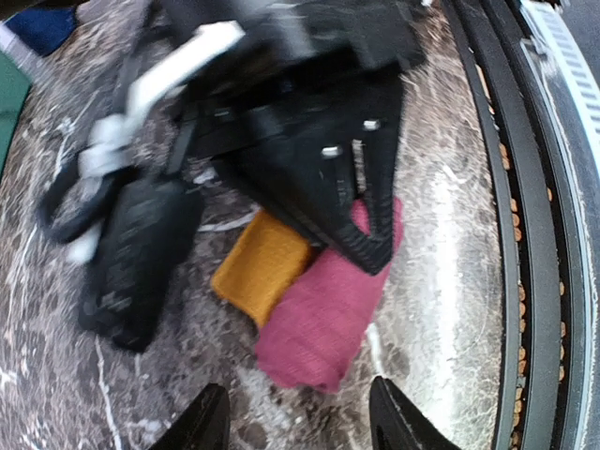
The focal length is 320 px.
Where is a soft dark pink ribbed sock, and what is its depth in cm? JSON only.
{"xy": [311, 337], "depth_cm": 12.0}
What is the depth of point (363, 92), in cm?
9.8
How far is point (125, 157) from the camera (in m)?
0.066
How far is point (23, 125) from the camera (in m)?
0.268
